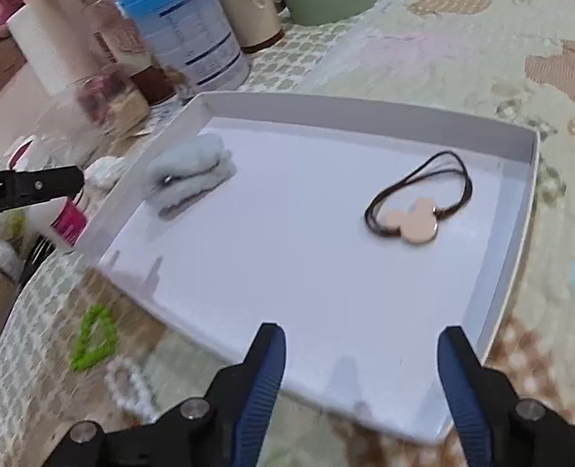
**Question:** please estimate depth for the point at (382, 253)
**Answer:** roughly 24.1 centimetres

**Question:** Depth check: which is nearer the camera, the point at (396, 32) or the point at (526, 354)?
**Answer:** the point at (526, 354)

**Question:** Depth reading at the point at (85, 263)?
**Answer:** roughly 36.3 centimetres

**Question:** Would you say the point at (162, 37) sits under 20 centimetres away from the camera?
**Answer:** no

**Question:** At what distance from the camera does the point at (25, 186) appear?
**Answer:** roughly 19.2 centimetres

**Question:** The point at (338, 74) — depth?
**Answer:** roughly 38.8 centimetres

